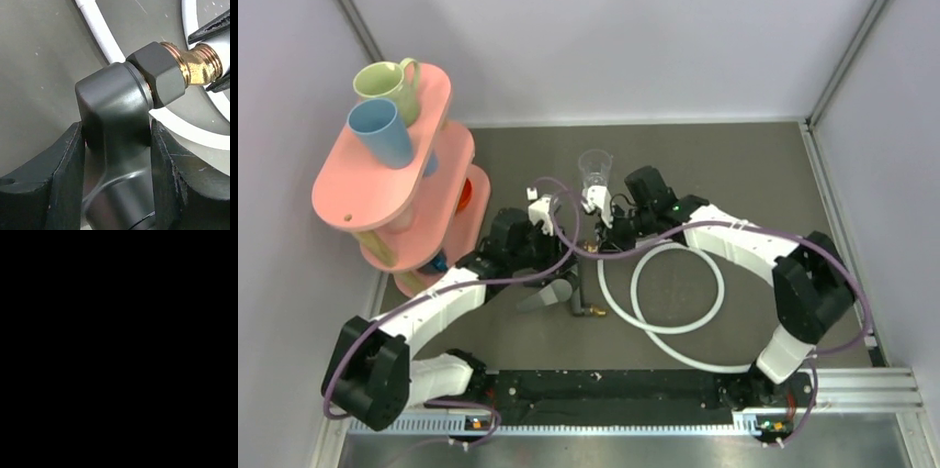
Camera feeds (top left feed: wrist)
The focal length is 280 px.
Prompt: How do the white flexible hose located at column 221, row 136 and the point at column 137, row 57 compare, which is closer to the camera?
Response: the point at column 137, row 57

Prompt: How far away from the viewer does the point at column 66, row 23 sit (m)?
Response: approximately 0.232 m

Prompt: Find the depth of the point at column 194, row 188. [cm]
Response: approximately 6.5 cm

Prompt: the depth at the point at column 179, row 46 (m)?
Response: approximately 0.277 m

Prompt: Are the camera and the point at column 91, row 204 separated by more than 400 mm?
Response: no

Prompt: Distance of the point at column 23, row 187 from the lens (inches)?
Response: approximately 2.7 in

